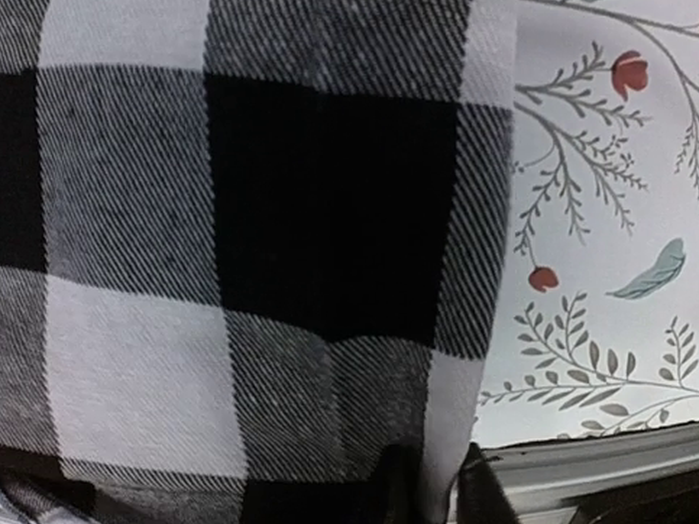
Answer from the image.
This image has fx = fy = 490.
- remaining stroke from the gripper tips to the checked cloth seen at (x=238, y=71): 1.0 inches
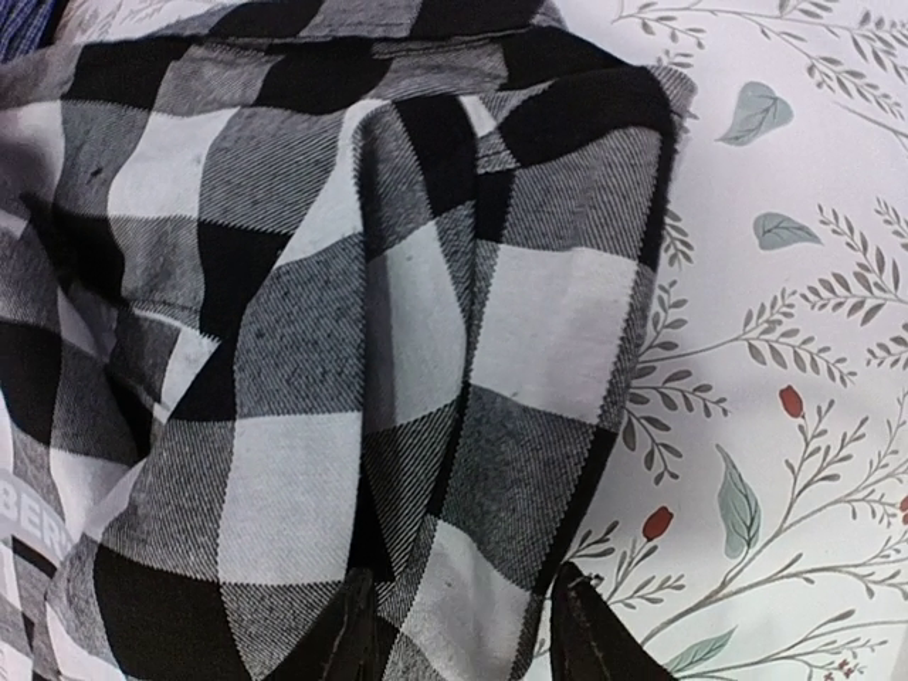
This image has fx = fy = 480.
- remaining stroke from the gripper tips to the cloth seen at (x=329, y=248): 1.8 inches
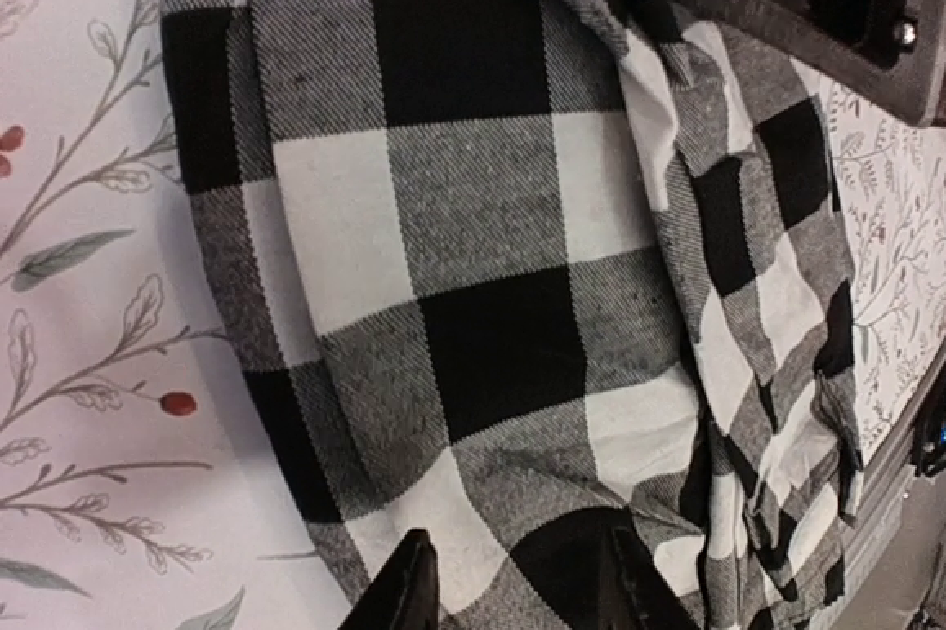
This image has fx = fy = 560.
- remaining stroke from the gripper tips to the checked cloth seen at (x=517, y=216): 2.1 inches
